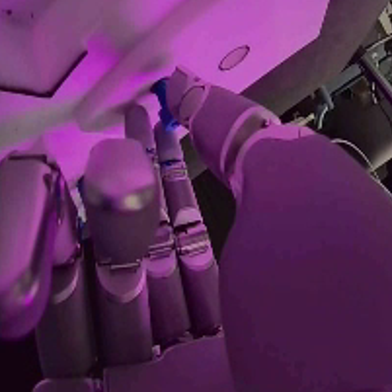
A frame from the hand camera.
The z-distance from the camera to the surface at (371, 127) is 124.3 cm.
The z-distance from the camera to the surface at (313, 6) is 16.4 cm.
The z-distance from the camera to the surface at (120, 90) is 12.3 cm.
The z-distance from the camera to the surface at (193, 28) is 11.5 cm.
The z-distance from the camera to the surface at (155, 77) is 13.1 cm.
The z-distance from the camera to the surface at (5, 100) is 8.3 cm.
In this image, the depth of the surface at (328, 94) is roughly 115.2 cm.
